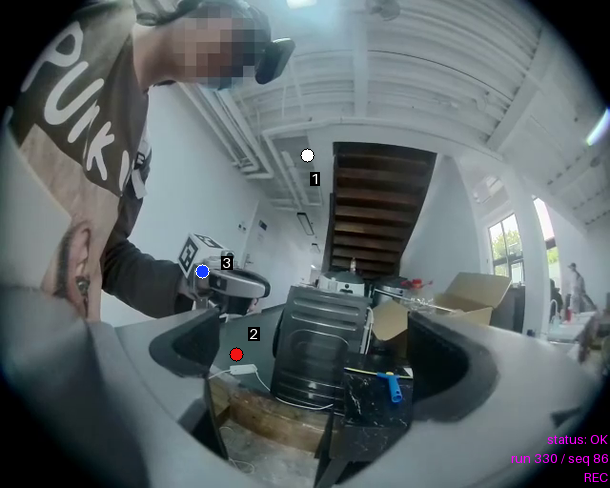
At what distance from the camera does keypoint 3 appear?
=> around 21.2 cm
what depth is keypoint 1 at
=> around 189.2 cm
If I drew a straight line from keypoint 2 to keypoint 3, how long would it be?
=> around 156.7 cm
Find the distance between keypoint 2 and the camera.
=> around 119.6 cm
